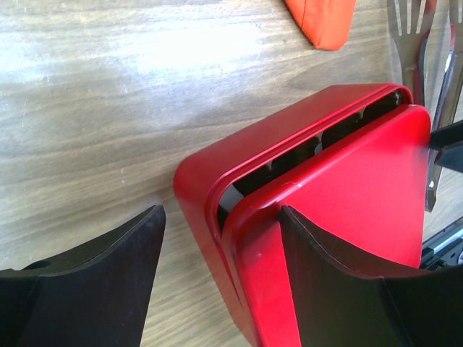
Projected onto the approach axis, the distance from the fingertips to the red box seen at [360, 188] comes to 32 mm.
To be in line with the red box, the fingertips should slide 90 mm right.
